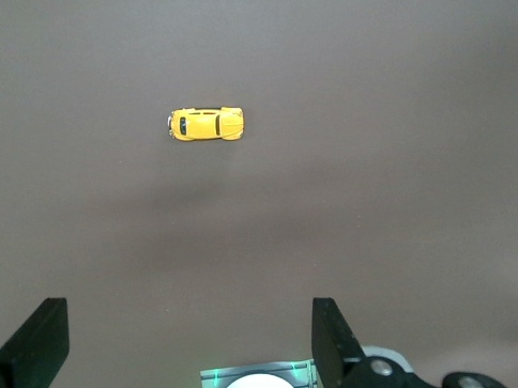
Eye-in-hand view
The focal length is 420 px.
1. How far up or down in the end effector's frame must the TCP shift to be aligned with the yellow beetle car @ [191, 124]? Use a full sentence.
In the gripper's frame, the vertical correction needed to align with the yellow beetle car @ [191, 124] is 5.8cm up.
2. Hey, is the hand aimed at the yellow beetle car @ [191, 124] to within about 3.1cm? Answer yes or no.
no
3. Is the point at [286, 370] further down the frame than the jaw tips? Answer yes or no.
Yes.
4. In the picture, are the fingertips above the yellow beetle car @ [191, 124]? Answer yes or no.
No.
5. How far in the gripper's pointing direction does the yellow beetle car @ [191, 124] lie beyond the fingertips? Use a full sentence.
Depth-wise, along the approach, the yellow beetle car @ [191, 124] lies in front of the fingers by 43.3cm.
